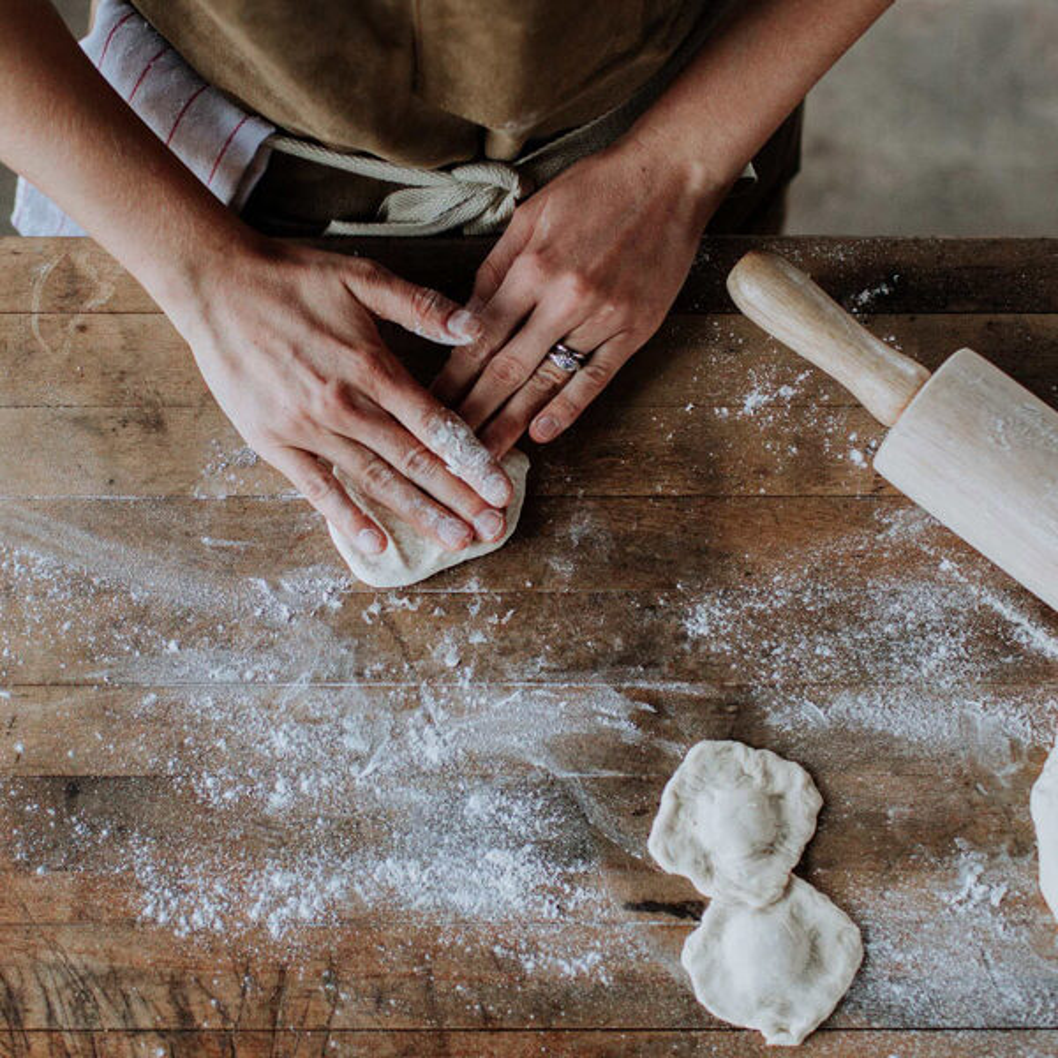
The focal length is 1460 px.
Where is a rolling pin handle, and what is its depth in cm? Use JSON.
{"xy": [824, 334], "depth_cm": 64.7}
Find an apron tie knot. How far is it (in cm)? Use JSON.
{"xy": [461, 198], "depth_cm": 68.5}
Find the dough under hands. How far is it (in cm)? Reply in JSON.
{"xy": [417, 547], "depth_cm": 68.6}
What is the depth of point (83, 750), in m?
0.685
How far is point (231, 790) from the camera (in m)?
0.679
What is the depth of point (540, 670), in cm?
68.6
